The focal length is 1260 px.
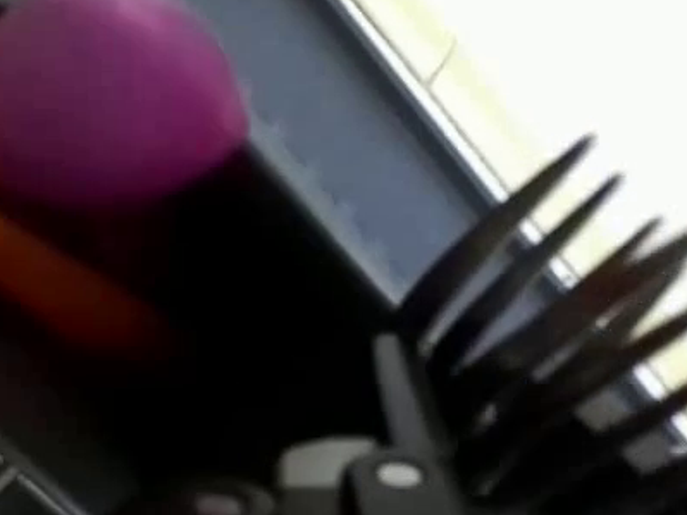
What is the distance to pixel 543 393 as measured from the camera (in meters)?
0.15

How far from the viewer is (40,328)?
0.20 m

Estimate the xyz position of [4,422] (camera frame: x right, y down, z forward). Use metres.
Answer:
(-0.047, 0.023, 0.170)

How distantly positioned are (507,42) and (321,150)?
10.41 inches

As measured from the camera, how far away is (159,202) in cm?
17.5

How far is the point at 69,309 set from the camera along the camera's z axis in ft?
0.65

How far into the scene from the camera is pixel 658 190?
574 millimetres

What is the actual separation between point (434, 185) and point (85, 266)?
0.402 feet

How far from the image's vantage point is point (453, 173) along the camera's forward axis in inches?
11.62

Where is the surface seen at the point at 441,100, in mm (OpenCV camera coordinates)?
(26, -42, 344)

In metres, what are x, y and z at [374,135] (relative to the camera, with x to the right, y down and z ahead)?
(0.007, -0.027, 0.287)

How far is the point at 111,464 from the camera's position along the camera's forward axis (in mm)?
192

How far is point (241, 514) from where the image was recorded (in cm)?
11.7

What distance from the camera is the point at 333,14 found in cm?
27.4
